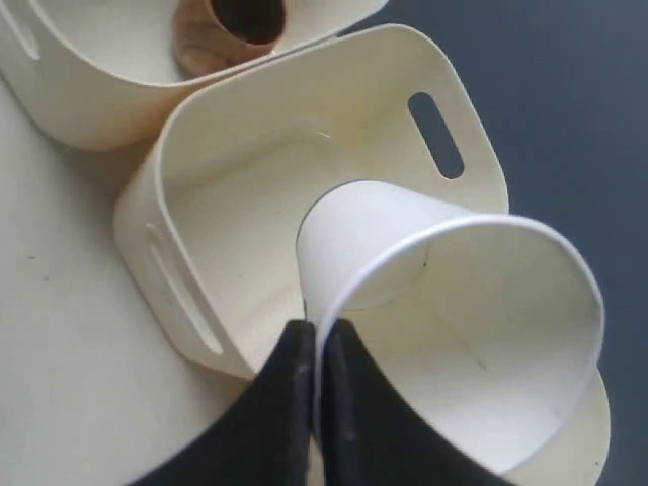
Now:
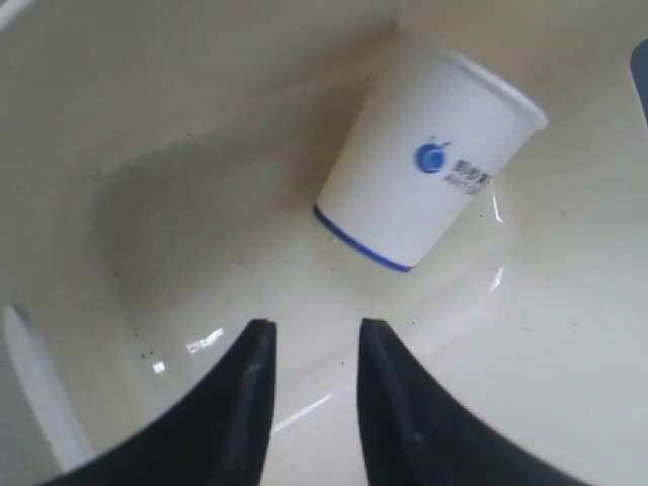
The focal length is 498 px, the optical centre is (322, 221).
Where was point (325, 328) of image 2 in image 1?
[272, 277]
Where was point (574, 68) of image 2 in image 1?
[382, 114]
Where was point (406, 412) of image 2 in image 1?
on the gripper
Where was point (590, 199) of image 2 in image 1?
[406, 183]
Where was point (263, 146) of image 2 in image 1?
[221, 174]
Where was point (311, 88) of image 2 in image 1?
[244, 139]
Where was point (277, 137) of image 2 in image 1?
[228, 168]
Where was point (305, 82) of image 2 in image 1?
[241, 135]
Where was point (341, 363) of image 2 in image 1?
[284, 298]
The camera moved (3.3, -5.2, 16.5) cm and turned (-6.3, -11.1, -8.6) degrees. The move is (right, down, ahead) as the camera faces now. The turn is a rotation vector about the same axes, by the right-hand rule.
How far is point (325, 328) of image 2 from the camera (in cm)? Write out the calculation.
In image 1: (272, 277)
Lens distortion: small
Without the rotation = (272, 277) rotated by (6.3, 11.1, 8.6) degrees = (365, 221)
Shift in y = 221 − 328 = -107 px
Pixels from centre = 221 − 221 = 0 px
Depth = (focal length × move down − pixels from centre × move ahead) / shift = (498 × (-5.2) − 0 × 16.5) / (-107) = (-2589.6 − 0) / (-107) = -2589.6 / (-107) = 24.2 cm
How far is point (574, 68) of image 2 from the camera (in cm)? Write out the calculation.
In image 1: (382, 114)
Lens distortion: small
Without the rotation = (382, 114) rotated by (6.3, 11.1, 8.6) degrees = (508, 67)
Shift in x = 508 − 574 = -66 px
Pixels from centre = 508 − 322 = 186 px
Depth = (focal length × move right − pixels from centre × move ahead) / shift = (498 × 3.3 − 186 × 16.5) / (-66) = (1643.4 − 3069) / (-66) = -1425.6 / (-66) = 21.6 cm
